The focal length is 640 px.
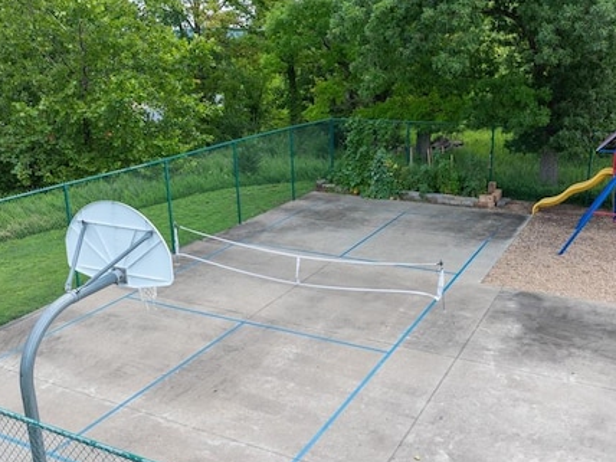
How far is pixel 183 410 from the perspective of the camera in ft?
27.4

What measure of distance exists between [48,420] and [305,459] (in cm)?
340

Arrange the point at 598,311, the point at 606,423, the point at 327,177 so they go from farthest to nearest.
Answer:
1. the point at 327,177
2. the point at 598,311
3. the point at 606,423

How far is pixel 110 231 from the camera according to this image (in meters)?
6.41

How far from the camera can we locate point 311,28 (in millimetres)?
22068

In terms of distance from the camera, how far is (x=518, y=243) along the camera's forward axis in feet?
48.5

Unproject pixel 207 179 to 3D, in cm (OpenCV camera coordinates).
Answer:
(-293, -152, 1900)

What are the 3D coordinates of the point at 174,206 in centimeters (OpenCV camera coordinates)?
(-361, -67, 1764)

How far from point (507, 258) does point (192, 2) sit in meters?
19.5

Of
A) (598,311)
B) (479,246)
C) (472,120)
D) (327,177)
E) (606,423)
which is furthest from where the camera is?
(327,177)

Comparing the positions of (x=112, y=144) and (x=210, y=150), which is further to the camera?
(x=112, y=144)

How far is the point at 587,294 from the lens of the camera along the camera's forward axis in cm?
1168

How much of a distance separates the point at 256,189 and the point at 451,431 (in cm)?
1285

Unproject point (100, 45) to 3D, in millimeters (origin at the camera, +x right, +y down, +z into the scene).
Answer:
(-6380, -5710, 20059)

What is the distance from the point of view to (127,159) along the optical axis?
66.6ft

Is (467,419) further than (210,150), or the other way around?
(210,150)

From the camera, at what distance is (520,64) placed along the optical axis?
16.4 m

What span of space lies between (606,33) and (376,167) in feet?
25.5

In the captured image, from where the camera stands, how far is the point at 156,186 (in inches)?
648

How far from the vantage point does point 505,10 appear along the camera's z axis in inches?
636

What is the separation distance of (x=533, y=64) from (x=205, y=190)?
9793mm

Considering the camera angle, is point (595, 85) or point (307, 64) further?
point (307, 64)

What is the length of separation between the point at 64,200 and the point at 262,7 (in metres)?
16.1
